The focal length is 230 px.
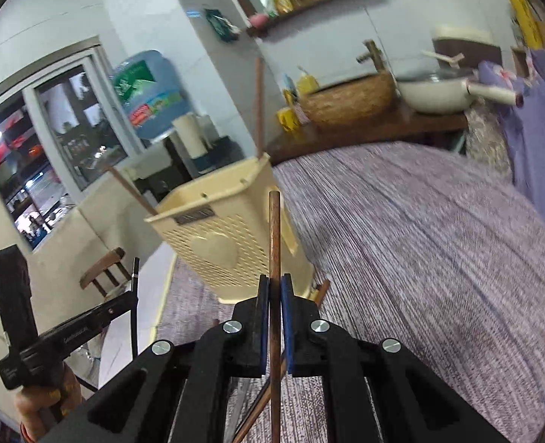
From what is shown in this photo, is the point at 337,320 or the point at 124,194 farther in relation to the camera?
the point at 124,194

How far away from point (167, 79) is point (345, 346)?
1.053 m

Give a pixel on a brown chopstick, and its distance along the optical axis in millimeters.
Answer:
[274,238], 127 millimeters

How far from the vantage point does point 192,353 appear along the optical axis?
67 mm

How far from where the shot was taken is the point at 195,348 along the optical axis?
0.065 meters

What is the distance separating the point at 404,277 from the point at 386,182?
0.208m

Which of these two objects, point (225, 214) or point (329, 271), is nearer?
point (225, 214)

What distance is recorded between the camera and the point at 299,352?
0.225ft

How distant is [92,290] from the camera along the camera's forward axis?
2.333ft

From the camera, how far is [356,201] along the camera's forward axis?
36.2 centimetres

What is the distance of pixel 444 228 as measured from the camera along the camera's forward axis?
0.759 ft

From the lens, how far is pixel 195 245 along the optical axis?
0.232 metres

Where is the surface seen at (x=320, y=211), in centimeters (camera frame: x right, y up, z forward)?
(7.9, 1.6, 38.1)

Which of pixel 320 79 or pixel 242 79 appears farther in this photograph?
pixel 320 79

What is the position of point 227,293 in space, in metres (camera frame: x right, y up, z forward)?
(-0.059, -0.094, 0.289)

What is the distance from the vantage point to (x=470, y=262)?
0.585 feet

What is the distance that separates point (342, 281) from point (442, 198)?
0.647 feet

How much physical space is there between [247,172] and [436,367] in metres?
0.261
